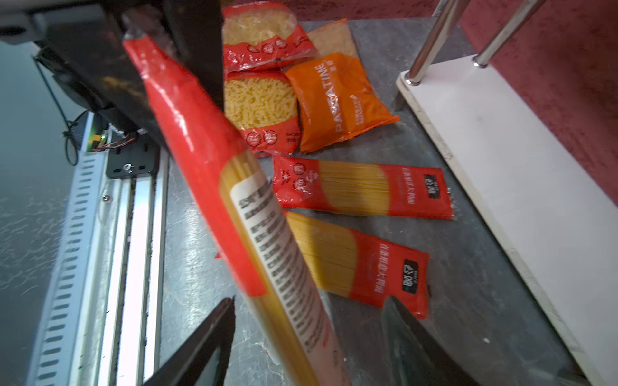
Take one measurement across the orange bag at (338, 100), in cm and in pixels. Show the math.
Actual size ≈ 14.6 cm
Edge pixels: (323, 56), (351, 138)
Apparent size = √((351 - 323)² + (138 - 56)²) = 87 px
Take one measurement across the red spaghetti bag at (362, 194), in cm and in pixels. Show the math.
Actual size ≈ 8.0 cm
Edge pixels: (361, 215), (364, 163)
Apparent size = √((364 - 361)² + (215 - 163)²) = 52 px
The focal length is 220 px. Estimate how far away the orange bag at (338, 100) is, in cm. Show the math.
Distance from the camera = focal length × actual size / apparent size = 220 × 14.6 / 87 = 36.9 cm
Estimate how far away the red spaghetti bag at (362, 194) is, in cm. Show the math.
Distance from the camera = focal length × actual size / apparent size = 220 × 8.0 / 52 = 33.8 cm
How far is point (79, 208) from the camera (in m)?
0.317
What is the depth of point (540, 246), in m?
0.290
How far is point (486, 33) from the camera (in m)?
0.542
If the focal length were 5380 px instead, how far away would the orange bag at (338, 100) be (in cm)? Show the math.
Distance from the camera = focal length × actual size / apparent size = 5380 × 14.6 / 87 = 902.9 cm
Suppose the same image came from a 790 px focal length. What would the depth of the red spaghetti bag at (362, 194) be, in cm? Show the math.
Distance from the camera = focal length × actual size / apparent size = 790 × 8.0 / 52 = 121.5 cm
